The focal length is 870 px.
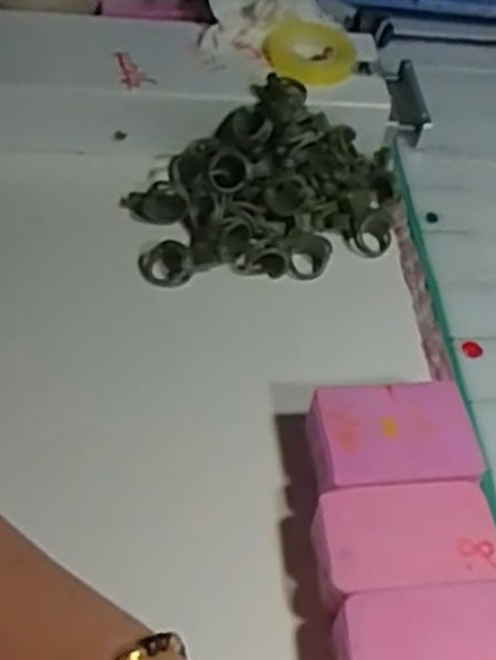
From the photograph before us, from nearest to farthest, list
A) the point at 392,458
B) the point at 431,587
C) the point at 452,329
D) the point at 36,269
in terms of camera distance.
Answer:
the point at 431,587 < the point at 392,458 < the point at 452,329 < the point at 36,269

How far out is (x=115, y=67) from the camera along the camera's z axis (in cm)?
48.1

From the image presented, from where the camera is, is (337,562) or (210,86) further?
(210,86)

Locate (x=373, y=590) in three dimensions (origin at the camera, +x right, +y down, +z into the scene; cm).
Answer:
(4.8, 9.9, 32.5)

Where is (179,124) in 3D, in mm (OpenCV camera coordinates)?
(-38, -113, 488)

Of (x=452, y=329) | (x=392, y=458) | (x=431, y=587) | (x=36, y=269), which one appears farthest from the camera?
(x=36, y=269)

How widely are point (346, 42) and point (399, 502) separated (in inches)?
11.11

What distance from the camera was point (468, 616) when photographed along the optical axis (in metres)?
0.321

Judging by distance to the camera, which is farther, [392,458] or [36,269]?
[36,269]

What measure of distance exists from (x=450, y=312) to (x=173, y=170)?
165 mm

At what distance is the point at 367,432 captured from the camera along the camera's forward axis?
1.205 ft

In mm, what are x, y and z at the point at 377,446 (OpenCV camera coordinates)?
(55, 49, 364)

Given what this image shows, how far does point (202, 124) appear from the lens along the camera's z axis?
19.22 inches

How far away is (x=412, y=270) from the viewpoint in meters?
0.474

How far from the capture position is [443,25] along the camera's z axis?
0.637m

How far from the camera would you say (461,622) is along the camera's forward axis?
0.319 m

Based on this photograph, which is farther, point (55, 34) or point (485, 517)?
point (55, 34)

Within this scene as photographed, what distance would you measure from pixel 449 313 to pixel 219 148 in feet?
0.496

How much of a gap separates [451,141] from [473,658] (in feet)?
1.064

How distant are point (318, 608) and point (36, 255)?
0.840ft

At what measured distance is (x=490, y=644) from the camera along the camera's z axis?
315 mm

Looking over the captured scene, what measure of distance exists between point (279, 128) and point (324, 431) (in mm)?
182

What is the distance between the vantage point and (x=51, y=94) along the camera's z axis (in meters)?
0.467
